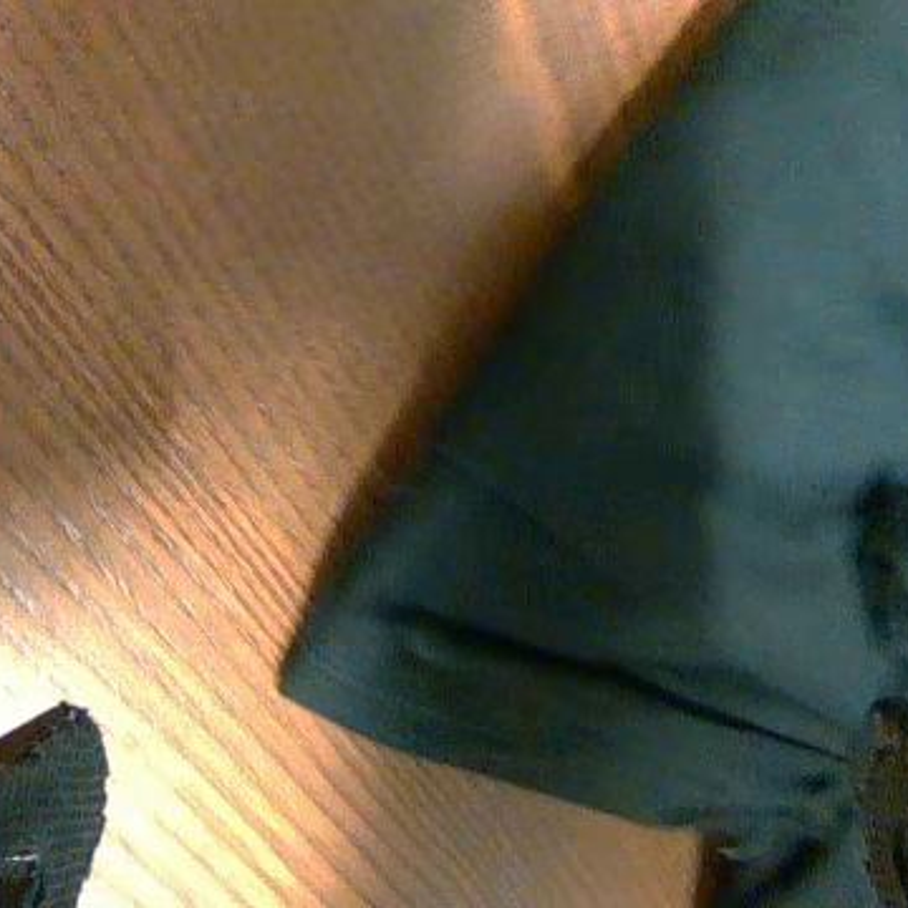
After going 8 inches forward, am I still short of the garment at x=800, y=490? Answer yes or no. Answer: no
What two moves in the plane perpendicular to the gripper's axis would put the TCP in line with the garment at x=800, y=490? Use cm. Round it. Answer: right 8 centimetres and down 2 centimetres
